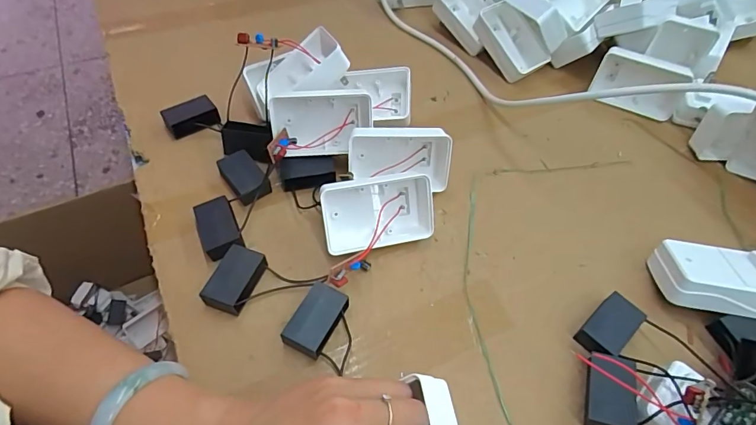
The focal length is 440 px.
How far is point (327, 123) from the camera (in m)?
0.374
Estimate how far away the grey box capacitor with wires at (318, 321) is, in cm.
31.9
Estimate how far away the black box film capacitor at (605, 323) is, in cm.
33.1
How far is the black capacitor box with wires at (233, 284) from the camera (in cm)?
33.5
